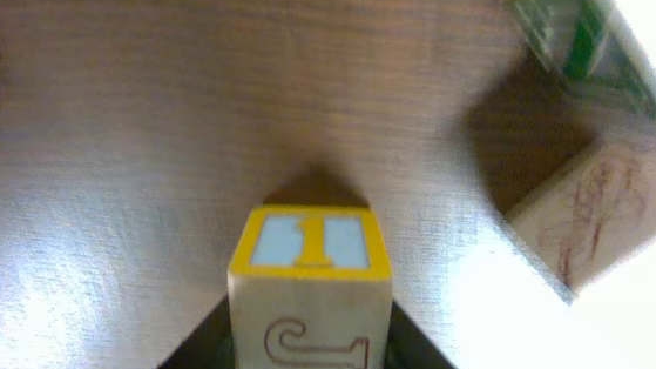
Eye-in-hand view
How far does the camera sit from the surface at (437, 208), in cm? Leave out the unit.
=> 9.5
8 centimetres: is the surface at (112, 349) farther than that from the camera? Reply YES or NO.
=> YES
Which one is more distant from the lens: the surface at (96, 241) or the surface at (238, 320)?
=> surface at (96, 241)
Can you estimate how far the surface at (428, 29) is from the surface at (437, 208), in cm? Leave out the unit.
=> 4.1
Depth to the surface at (428, 29), please. I need it in cm. Leave out the unit.
=> 8.0
distance the surface at (96, 241) and the surface at (595, 111)
I need it in cm. Leave out the unit.
=> 12.4
